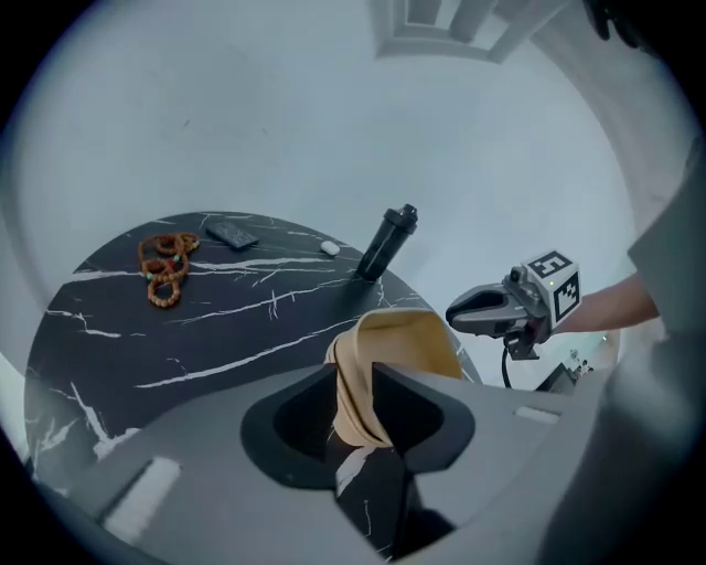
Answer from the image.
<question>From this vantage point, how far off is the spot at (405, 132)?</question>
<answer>The depth is 0.542 metres.</answer>
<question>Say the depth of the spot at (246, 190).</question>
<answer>It's roughly 0.412 metres from the lens.</answer>
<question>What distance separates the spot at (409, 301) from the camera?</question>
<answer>Depth: 0.469 metres.</answer>
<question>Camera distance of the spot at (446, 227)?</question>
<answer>It's 0.674 metres away.</answer>
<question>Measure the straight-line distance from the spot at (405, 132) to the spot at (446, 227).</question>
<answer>Approximately 0.450 metres.</answer>
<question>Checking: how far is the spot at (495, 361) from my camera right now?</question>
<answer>The camera is 0.737 metres from the spot at (495, 361).</answer>
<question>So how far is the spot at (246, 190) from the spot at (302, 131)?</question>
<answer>I'd say 0.295 metres.</answer>
